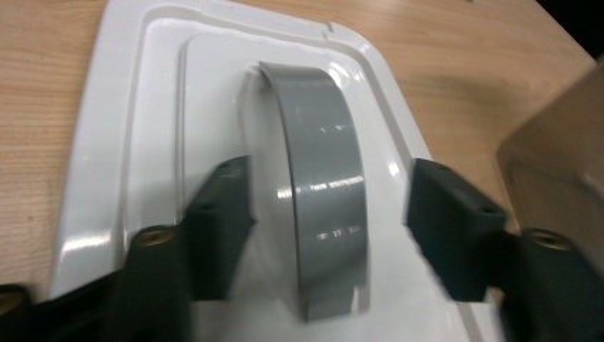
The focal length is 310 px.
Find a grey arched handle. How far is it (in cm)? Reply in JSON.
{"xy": [324, 188], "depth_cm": 10.2}
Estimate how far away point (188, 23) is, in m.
0.177
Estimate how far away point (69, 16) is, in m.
0.149
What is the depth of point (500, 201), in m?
0.202
